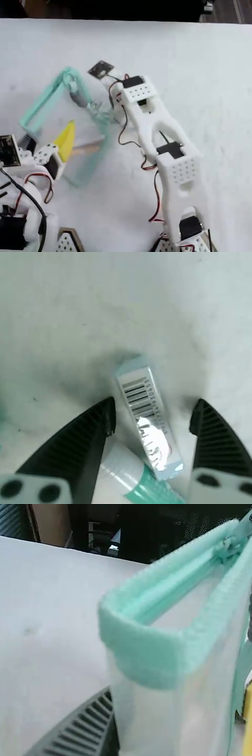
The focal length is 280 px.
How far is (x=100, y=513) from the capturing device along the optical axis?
1584 mm

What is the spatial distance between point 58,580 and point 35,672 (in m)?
0.175

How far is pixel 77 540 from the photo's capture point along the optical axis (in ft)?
5.326

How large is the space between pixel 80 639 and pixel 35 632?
0.173 ft

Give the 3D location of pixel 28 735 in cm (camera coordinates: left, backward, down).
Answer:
(8.6, -25.5, 9.3)

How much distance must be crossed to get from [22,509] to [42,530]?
3.76 inches

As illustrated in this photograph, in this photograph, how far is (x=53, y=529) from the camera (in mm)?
1225

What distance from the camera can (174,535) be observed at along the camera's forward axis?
0.648 meters

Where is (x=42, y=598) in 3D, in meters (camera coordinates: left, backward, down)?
(0.116, -0.395, -0.043)

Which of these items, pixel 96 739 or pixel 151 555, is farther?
pixel 151 555

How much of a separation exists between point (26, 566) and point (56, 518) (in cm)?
91.7

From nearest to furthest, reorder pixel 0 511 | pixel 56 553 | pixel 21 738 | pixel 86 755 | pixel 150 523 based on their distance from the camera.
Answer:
1. pixel 86 755
2. pixel 21 738
3. pixel 56 553
4. pixel 150 523
5. pixel 0 511

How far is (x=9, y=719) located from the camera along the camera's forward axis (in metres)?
0.264

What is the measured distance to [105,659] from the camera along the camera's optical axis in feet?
1.074

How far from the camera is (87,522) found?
1640 millimetres

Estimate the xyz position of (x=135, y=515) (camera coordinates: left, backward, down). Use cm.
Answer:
(-2.1, -63.5, -26.1)

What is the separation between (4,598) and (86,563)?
150 millimetres

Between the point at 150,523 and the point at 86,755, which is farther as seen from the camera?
the point at 150,523

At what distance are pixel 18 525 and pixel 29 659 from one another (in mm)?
971

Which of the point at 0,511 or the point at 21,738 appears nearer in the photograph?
the point at 21,738

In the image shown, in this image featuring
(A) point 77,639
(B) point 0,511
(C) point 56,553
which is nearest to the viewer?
(A) point 77,639

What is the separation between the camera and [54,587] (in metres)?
0.418

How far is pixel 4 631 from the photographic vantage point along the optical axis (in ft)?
1.123
